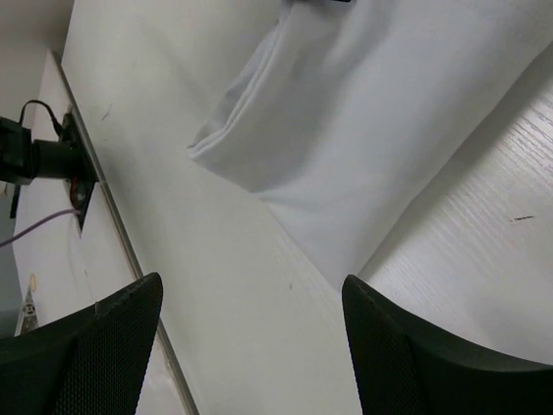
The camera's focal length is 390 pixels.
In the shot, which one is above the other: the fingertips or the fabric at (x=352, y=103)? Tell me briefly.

In the shot, the fabric at (x=352, y=103) is above the fingertips.

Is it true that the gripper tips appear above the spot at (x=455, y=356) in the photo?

Yes.

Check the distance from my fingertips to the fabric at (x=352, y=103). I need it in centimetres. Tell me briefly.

Straight-line range from the fingertips to the fabric at (x=352, y=103): 15.3 centimetres.

